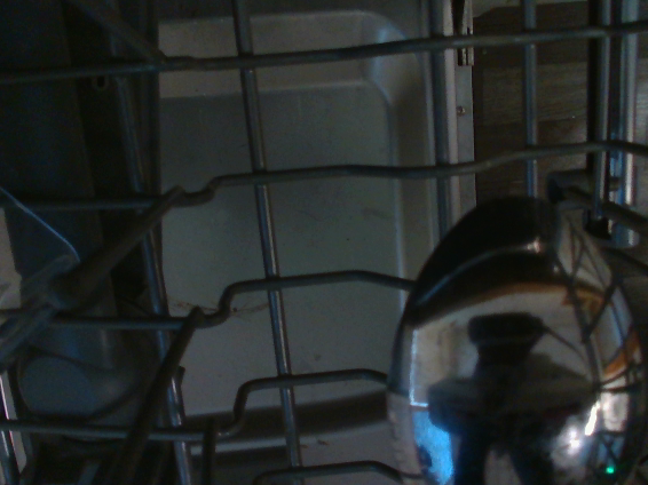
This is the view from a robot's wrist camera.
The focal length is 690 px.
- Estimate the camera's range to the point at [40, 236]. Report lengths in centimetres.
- Its depth is about 18.5 cm.
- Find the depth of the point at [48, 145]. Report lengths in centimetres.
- About 18.1 cm from the camera.
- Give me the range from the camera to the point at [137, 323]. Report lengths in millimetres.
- 182 mm, roughly.
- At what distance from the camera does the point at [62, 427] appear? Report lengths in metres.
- Maybe 0.191 m.
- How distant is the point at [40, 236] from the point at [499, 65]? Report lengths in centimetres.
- Around 67.6 cm, point to point.
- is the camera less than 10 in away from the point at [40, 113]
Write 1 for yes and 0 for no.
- 1
